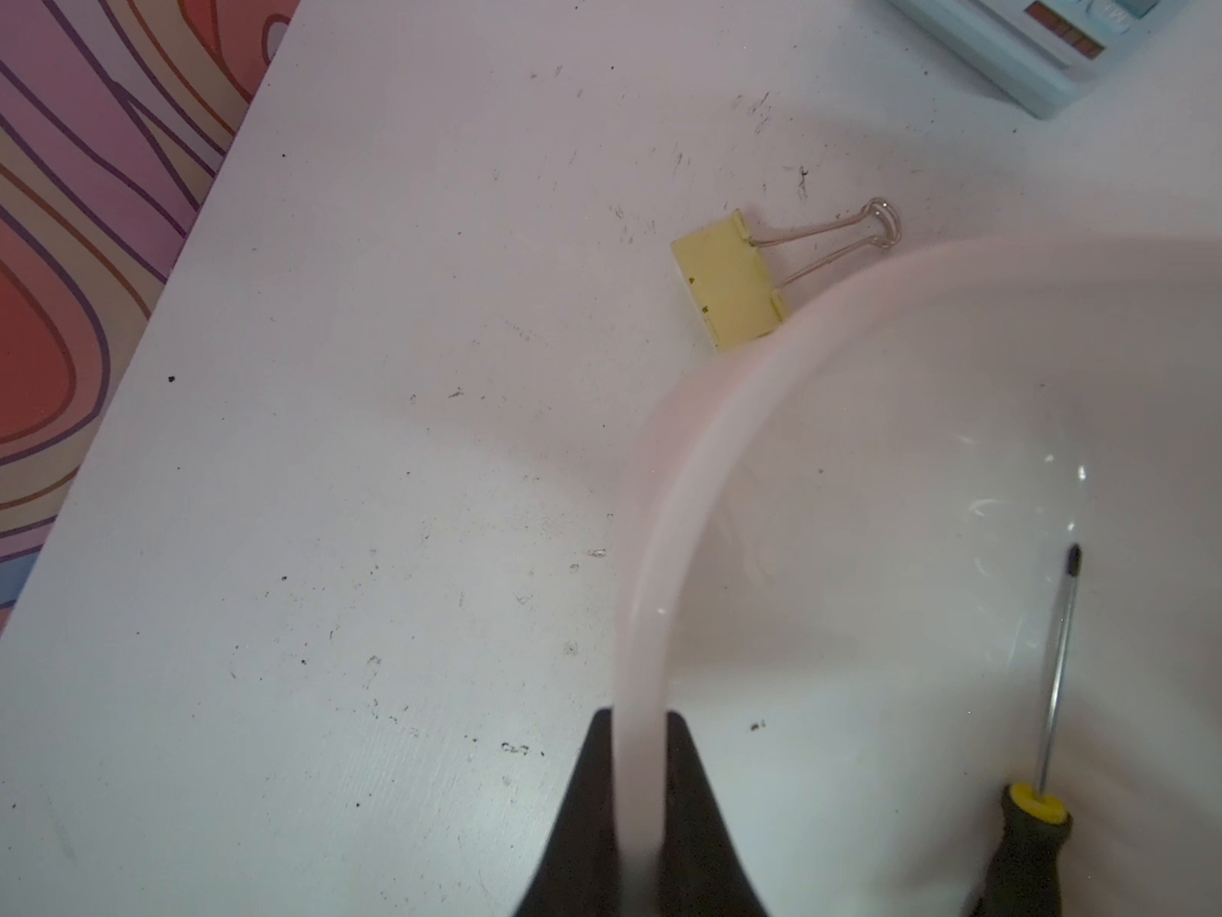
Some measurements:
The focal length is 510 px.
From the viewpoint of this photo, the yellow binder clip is 21 centimetres away.
